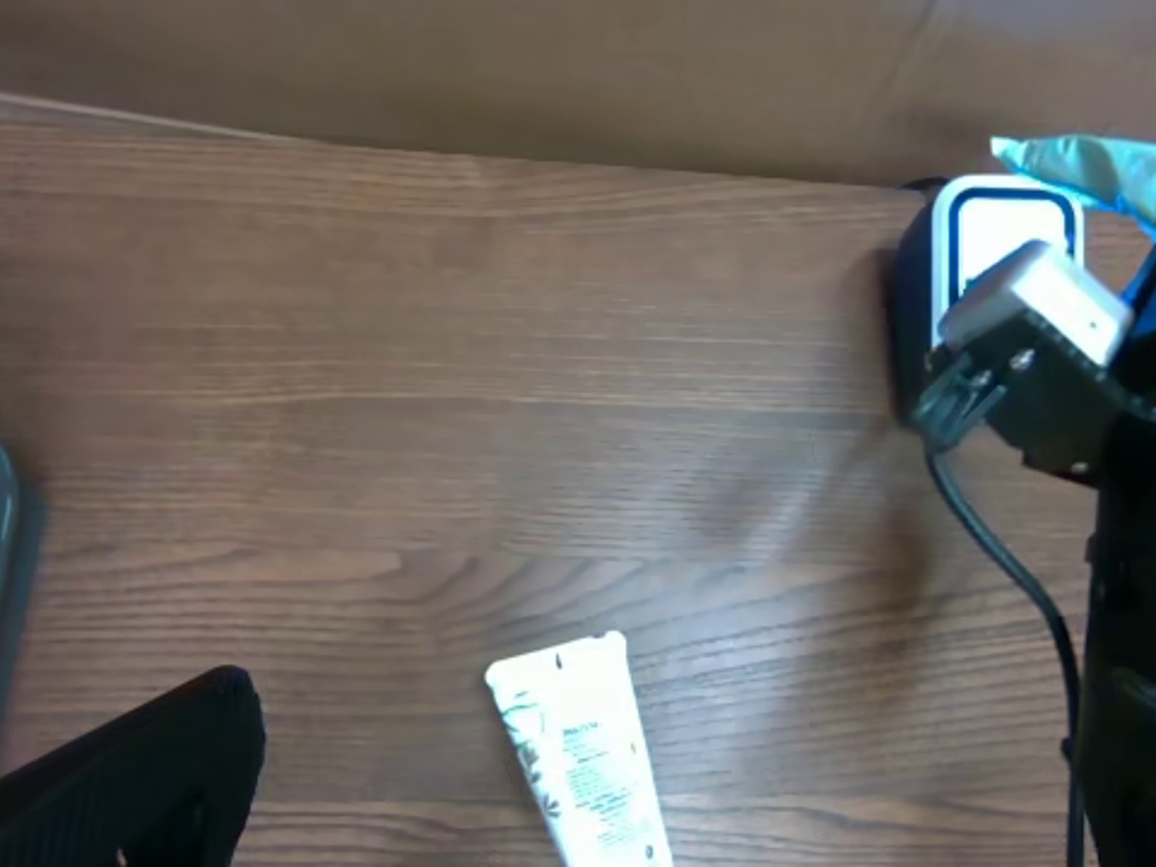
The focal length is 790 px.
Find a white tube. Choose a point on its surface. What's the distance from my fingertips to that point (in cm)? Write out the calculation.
Where the fingertips would meet: at (653, 713), depth ≈ 9.5 cm
White tube: at (562, 687), depth ≈ 38.3 cm
Forward = object depth − fingertip depth = 38.3 − 9.5 = 28.8 cm
Right of the fingertips ≈ -4.7 cm
Down from the fingertips ≈ 8.9 cm
Straight-line distance = √(forward² + right² + down²) = √(28.8² + (-4.7)² + 8.9²) = 30.5 cm
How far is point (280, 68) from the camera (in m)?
0.457
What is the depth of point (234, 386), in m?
0.437
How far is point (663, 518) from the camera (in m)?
0.441
